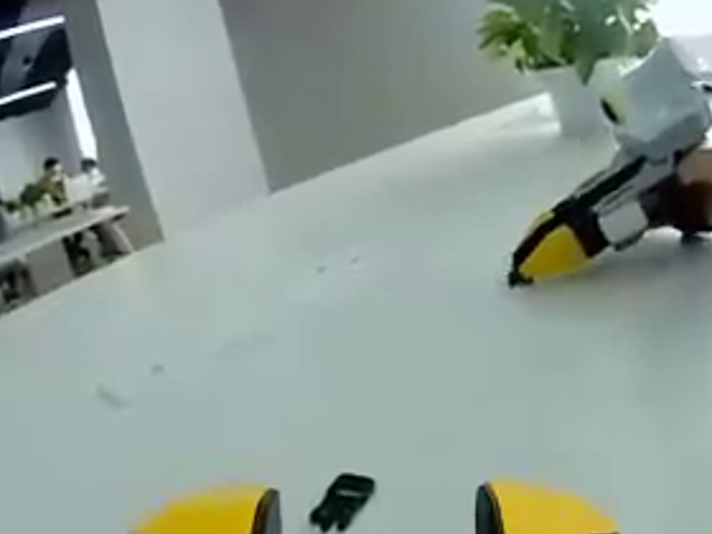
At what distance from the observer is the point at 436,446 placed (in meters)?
0.247

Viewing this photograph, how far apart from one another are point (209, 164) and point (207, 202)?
0.864 ft

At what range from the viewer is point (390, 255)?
53.2cm

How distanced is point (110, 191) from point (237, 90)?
46.75 inches

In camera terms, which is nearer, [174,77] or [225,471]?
[225,471]

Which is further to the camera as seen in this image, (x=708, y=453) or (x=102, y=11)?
(x=102, y=11)

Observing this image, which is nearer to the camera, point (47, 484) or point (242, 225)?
point (47, 484)

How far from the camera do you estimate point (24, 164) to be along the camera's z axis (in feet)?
14.901

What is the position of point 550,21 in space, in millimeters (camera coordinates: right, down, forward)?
(359, -445, 867)

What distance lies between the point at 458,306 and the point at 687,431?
0.206 meters

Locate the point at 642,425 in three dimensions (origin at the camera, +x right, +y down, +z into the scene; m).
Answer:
(0.129, 0.073, 0.211)

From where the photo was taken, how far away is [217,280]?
60.9cm

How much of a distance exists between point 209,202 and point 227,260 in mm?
2956

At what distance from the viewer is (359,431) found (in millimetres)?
275

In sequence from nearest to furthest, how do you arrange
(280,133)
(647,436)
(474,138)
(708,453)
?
(708,453) → (647,436) → (474,138) → (280,133)

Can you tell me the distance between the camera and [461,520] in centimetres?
19.7

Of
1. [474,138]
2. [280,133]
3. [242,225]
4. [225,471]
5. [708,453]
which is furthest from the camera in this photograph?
[280,133]

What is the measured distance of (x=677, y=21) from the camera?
2106mm

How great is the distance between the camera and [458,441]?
246mm

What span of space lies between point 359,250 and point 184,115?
3.175 m

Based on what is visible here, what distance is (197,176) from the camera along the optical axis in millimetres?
3434

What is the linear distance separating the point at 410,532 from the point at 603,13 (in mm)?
935

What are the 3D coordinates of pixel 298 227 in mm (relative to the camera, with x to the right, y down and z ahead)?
(-80, -54, 745)
